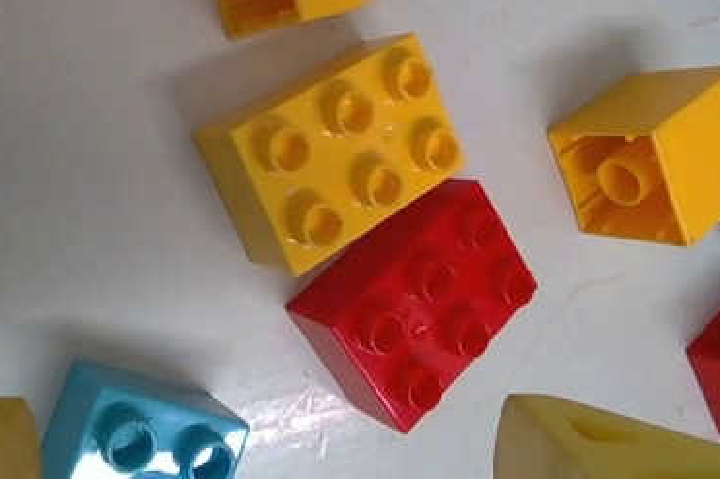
The lateral move that lines the hand up with the small blue brick is 2.2 cm to the left.
The up/down move of the end effector in its own frame that lines it up with the small blue brick is 3.7 cm down.
